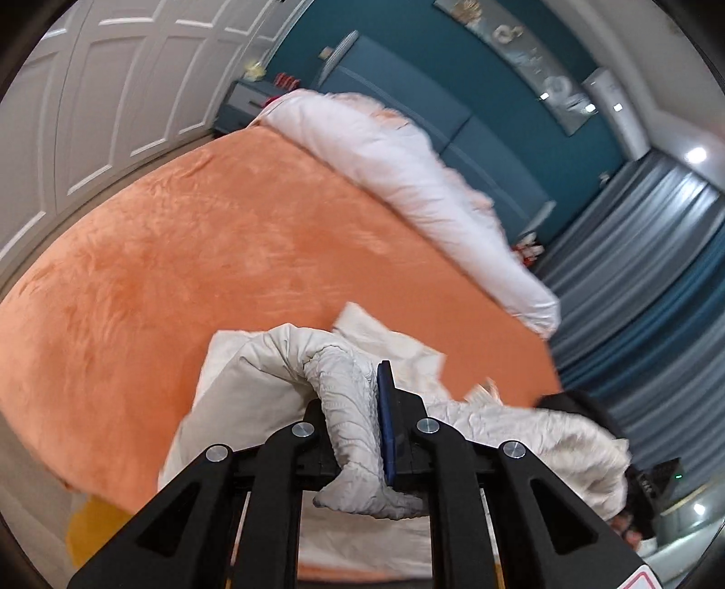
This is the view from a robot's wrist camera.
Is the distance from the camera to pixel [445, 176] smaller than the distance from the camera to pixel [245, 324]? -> No
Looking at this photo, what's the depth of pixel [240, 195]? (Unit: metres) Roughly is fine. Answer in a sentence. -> I'd estimate 0.57m.
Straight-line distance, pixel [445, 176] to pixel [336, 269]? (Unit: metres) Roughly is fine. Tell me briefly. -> Around 0.99m, point to point.
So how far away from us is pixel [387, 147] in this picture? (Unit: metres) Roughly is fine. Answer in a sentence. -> That's 0.91m.
